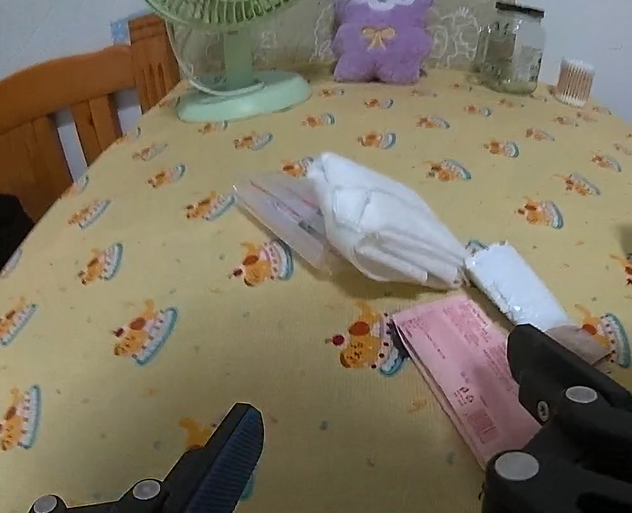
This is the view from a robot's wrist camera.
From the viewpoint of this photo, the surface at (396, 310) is 187 millimetres away.
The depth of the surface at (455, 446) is 129 millimetres.
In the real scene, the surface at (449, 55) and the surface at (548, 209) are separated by 452 millimetres, point to point.
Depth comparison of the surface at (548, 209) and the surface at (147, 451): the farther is the surface at (548, 209).
